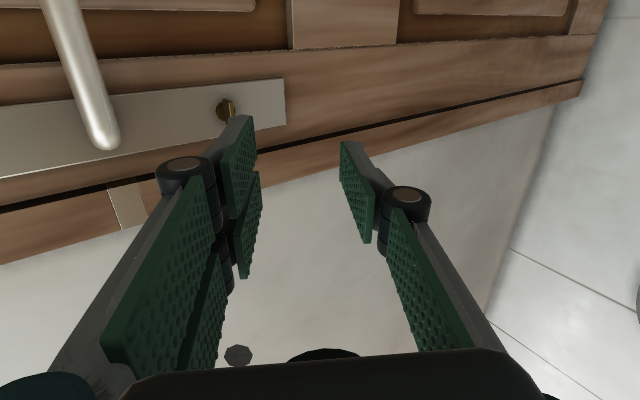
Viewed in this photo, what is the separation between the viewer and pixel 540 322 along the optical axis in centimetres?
124.8

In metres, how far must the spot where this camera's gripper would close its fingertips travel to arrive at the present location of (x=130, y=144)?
0.237

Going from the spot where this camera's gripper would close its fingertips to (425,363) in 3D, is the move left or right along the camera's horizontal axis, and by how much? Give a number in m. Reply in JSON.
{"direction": "right", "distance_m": 0.019}

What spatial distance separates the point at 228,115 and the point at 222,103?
18mm

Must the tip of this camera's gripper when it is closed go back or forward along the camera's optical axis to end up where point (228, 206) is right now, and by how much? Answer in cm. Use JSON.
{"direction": "back", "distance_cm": 4.6}

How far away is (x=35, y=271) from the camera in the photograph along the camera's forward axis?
1.160 feet

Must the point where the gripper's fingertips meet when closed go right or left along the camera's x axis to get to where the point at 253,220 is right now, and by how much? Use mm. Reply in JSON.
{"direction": "left", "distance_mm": 24}

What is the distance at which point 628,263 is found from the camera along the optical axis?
96.7cm

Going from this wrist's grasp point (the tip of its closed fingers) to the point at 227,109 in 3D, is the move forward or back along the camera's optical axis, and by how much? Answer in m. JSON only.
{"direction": "forward", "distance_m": 0.170}

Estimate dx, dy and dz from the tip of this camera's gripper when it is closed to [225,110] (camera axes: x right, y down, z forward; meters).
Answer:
(-0.094, -0.088, 0.176)

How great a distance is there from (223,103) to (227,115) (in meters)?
0.014

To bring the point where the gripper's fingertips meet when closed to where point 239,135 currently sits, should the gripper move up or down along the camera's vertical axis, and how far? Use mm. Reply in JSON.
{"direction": "up", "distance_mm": 19}

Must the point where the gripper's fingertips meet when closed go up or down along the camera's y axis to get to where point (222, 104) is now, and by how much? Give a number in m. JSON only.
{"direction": "up", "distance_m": 0.095}

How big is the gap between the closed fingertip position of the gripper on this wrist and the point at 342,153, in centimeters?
3.0

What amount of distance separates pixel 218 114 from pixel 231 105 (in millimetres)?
25

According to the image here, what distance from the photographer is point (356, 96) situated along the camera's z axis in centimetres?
47.0

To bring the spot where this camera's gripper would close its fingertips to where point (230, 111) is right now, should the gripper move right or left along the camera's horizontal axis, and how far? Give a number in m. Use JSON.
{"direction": "left", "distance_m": 0.086}

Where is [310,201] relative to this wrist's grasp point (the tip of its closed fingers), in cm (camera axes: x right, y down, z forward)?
(-0.6, 1.4, 37.6)

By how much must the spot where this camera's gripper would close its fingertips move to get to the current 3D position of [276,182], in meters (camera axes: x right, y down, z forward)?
(-0.049, -0.013, 0.264)

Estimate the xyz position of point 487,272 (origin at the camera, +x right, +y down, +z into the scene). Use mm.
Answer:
(654, 283, 1240)
